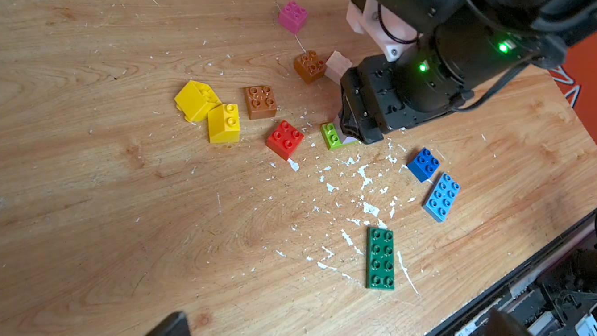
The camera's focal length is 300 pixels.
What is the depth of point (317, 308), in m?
0.316
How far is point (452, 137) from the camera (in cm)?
47.6
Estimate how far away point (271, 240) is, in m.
0.325
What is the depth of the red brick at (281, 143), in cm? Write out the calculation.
Physical size ≈ 3.7 cm
Edge pixels: (275, 153), (294, 127)
Size in pixels = √((294 - 275)² + (153 - 127)²) = 32 px
Depth = focal length × physical size / size in pixels = 300 × 3.7 / 32 = 34.7 cm
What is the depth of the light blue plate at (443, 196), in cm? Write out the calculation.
Physical size ≈ 6.3 cm
Edge pixels: (432, 217), (453, 179)
Size in pixels = √((453 - 432)² + (217 - 179)²) = 43 px
Depth = focal length × physical size / size in pixels = 300 × 6.3 / 43 = 44.0 cm
